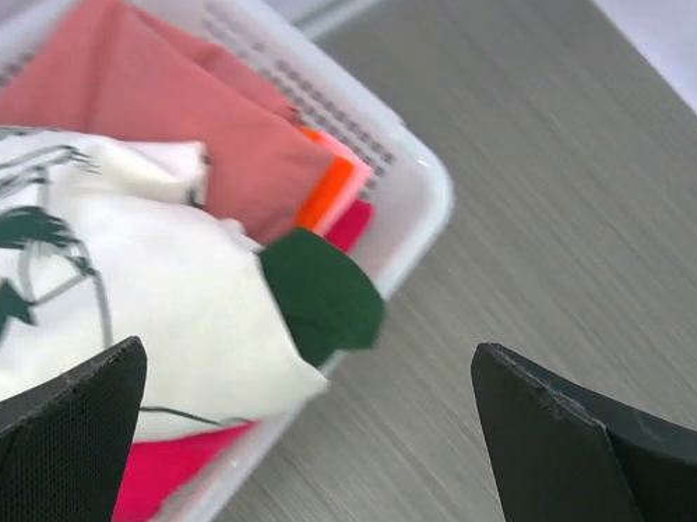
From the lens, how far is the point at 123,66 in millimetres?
304

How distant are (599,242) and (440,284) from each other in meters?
0.162

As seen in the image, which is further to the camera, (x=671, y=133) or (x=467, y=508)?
(x=671, y=133)

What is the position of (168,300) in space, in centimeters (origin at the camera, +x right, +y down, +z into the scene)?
(-7.4, 1.6, 22.1)

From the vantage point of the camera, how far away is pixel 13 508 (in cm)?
8.1

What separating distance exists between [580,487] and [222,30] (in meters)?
0.351

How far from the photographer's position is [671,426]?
9.3 cm

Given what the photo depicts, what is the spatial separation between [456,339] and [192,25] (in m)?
0.293

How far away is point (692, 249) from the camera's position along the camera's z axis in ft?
1.697

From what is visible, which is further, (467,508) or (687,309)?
(687,309)

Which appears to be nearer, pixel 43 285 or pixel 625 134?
pixel 43 285

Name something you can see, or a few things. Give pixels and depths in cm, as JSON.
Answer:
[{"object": "white lattice basket", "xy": [426, 194], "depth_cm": 34.4}, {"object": "cream shirt", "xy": [88, 303], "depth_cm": 21.3}]

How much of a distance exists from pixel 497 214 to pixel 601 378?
0.160 metres

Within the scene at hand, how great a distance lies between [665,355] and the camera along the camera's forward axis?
472mm

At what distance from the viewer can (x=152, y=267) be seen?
22.3cm

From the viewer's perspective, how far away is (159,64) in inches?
11.72

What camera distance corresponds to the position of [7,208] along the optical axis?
0.721 feet

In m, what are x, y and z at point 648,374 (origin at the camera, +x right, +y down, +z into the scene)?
(0.252, 0.096, 0.462)
